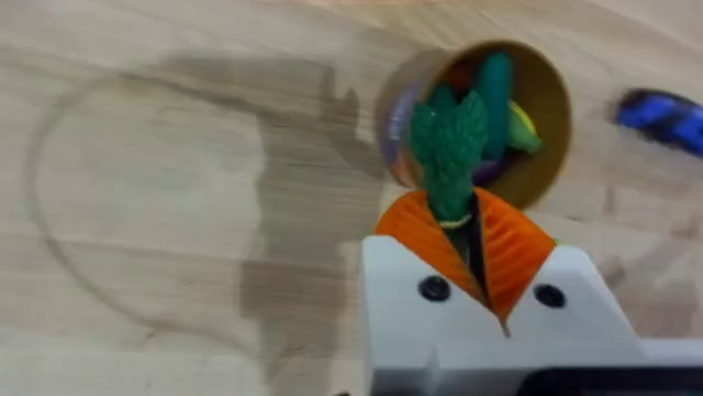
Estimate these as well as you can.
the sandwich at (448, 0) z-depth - not visible
